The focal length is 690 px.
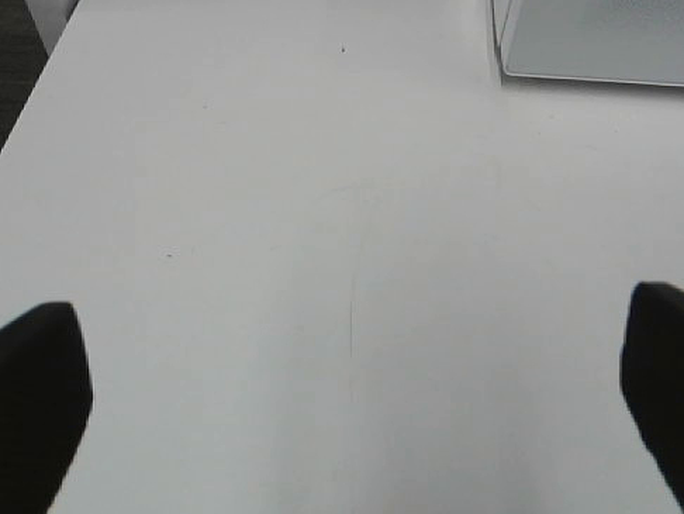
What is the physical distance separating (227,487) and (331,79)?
0.312 meters

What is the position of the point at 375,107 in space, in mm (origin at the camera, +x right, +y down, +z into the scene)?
(25, -112, 515)

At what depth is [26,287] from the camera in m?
0.424

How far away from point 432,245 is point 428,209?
30mm

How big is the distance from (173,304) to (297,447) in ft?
0.377

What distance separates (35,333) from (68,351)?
0.036 ft

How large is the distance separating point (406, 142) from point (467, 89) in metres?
0.077

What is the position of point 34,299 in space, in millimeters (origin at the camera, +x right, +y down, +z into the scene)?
(-181, 24, 420)

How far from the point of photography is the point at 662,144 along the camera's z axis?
49.3 cm

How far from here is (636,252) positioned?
0.439 metres

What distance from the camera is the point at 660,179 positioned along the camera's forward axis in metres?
0.474

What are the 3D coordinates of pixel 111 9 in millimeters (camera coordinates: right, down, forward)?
(-195, -210, 585)

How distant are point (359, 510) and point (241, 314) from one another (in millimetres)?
129

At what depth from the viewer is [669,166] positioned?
481 mm

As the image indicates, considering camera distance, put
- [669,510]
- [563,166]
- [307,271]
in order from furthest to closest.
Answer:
[563,166] > [307,271] > [669,510]

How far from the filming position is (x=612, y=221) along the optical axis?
45.3 cm

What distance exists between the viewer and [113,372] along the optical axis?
15.46 inches

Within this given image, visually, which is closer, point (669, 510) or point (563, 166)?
point (669, 510)

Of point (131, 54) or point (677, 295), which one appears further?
point (131, 54)

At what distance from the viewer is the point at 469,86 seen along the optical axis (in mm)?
529

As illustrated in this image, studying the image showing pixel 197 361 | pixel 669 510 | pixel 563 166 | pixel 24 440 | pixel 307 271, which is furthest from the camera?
pixel 563 166

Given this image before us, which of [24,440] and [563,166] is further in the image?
[563,166]

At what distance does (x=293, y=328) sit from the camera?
40.8cm
